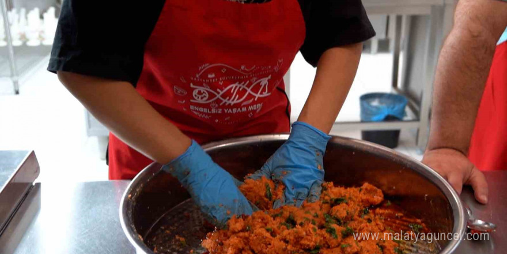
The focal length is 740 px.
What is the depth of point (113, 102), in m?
1.424
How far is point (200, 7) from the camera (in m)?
1.476
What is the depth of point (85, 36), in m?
1.379
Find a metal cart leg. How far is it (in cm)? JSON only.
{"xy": [430, 73], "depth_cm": 324.3}
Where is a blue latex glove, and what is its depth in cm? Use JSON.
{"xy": [209, 185], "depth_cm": 144.5}
